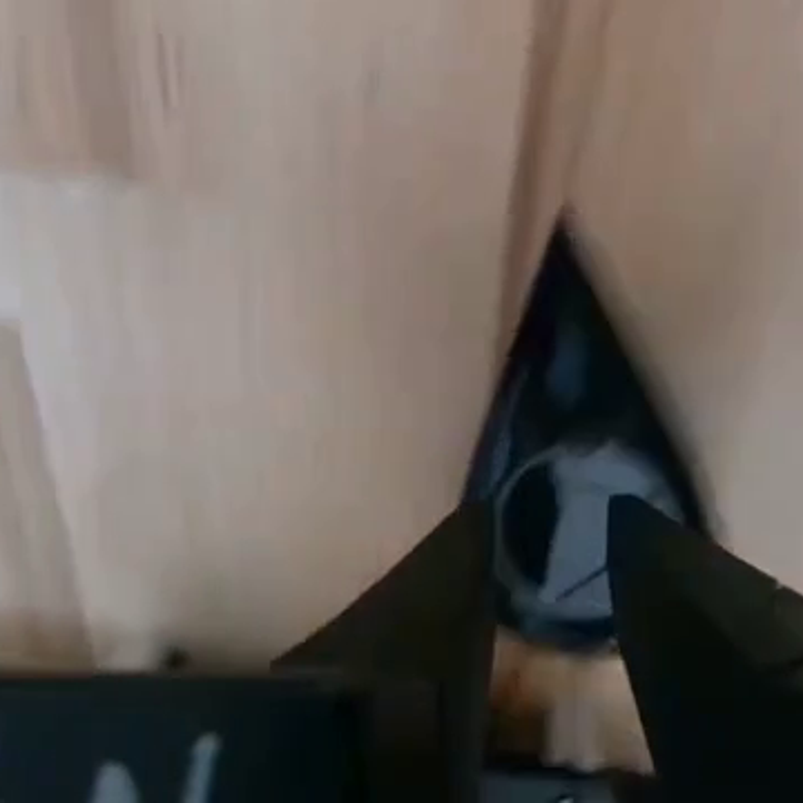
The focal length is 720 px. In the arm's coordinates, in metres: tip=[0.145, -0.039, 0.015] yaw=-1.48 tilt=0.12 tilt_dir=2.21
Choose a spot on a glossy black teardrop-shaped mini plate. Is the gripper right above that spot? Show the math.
Glossy black teardrop-shaped mini plate: at (576, 447)
Going straight down, the gripper lands at: (558, 462)
Gap right in the picture ≈ 0.003 m
Gap up in the picture ≈ 0.003 m
Picture right, in the arm's axes = (cos(yaw), sin(yaw)) = (cos(-1.48), sin(-1.48)) = (0.091, -0.996)
Picture up, in the arm's axes = (-sin(yaw), cos(yaw)) = (0.996, 0.091)
Move = gap right × picture right + gap up × picture up = 0.003 × (0.091, -0.996) + 0.003 × (0.996, 0.091) = (0.003, -0.003) m
Target = tip + move = (0.145, -0.039) + (0.003, -0.003) = (0.148, -0.042) m
Length of the move = √(0.003² + (-0.003)²) = 0.004 m
Lined up (within 0.02 m)? 0.004 < 0.02, so yes
